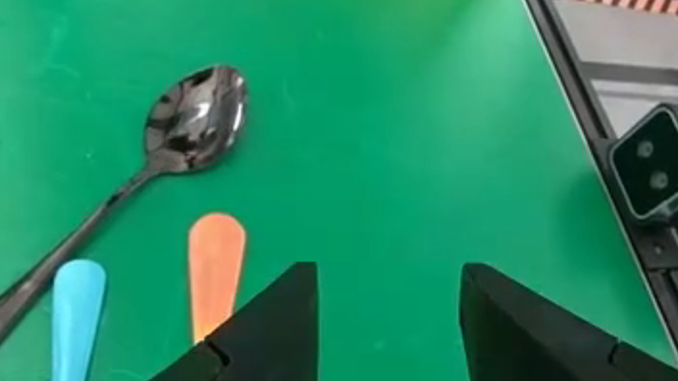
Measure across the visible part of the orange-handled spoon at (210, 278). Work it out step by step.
Actual span ~ 1.8 cm
Edges: (191, 278), (239, 278)
Apparent span = 239 - 191 = 48 px
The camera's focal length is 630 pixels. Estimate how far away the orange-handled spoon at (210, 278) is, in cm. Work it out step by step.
Depth = focal length * actual span / apparent span = 630 * 1.8 / 48 = 23.6 cm
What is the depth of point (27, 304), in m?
0.217
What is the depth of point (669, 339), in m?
0.279
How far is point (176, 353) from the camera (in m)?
0.221
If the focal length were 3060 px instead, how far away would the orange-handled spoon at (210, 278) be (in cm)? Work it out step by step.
Depth = focal length * actual span / apparent span = 3060 * 1.8 / 48 = 114.8 cm
